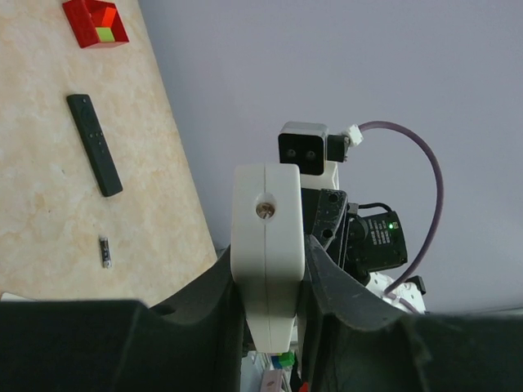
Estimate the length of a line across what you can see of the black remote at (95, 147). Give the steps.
True size ≈ 15.0 cm
Edge pixels: (76, 94), (113, 194)
Apparent size = √((113 - 76)² + (194 - 94)²) = 107 px
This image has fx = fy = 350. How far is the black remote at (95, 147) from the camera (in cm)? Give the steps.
Distance = focal length × true size / apparent size = 350 × 15.0 / 107 = 49.1 cm
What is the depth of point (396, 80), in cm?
75.7
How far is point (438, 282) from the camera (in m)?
0.87
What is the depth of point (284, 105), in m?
0.81
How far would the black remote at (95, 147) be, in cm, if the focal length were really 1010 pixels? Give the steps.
Distance = focal length × true size / apparent size = 1010 × 15.0 / 107 = 141.6 cm
